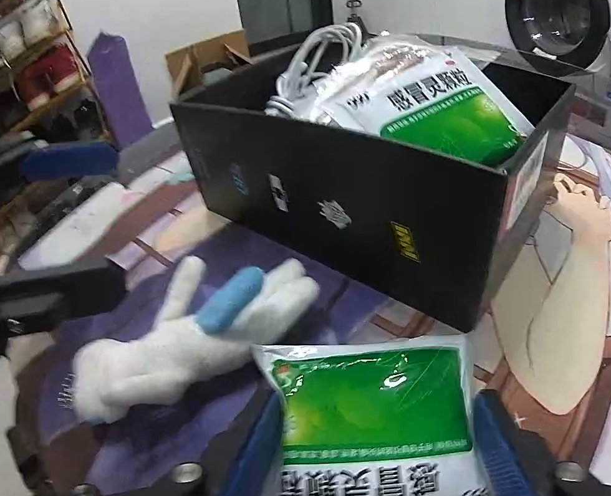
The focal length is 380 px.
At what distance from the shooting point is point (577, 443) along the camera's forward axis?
9.3 cm

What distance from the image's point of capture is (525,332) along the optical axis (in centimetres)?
13.1

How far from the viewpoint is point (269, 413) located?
0.10 m

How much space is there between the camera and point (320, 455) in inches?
4.27

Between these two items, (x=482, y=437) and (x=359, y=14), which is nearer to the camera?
(x=482, y=437)

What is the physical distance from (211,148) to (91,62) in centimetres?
115.4

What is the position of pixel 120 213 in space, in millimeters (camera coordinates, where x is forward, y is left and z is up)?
(265, 141, 30)

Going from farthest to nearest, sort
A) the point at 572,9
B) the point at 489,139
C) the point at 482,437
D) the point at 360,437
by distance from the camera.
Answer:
the point at 572,9 → the point at 489,139 → the point at 360,437 → the point at 482,437

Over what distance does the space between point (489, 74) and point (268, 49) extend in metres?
2.30

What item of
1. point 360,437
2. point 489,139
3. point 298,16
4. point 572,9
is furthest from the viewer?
point 298,16

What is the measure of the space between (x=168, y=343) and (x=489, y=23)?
176.0 cm

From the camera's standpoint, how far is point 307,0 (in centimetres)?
202.5

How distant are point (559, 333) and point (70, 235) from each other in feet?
1.07

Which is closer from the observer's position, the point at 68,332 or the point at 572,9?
the point at 68,332

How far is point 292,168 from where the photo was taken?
0.15m

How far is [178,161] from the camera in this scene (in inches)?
12.09

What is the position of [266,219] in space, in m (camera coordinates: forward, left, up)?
(0.192, 0.020, 0.015)

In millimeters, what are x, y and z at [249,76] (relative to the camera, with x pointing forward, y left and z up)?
(216, 38, 104)

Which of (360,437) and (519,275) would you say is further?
(519,275)

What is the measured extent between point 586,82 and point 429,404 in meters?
0.49

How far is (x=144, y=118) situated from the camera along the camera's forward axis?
1.17 m

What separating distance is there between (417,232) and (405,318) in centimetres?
4.2

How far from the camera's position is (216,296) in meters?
0.14
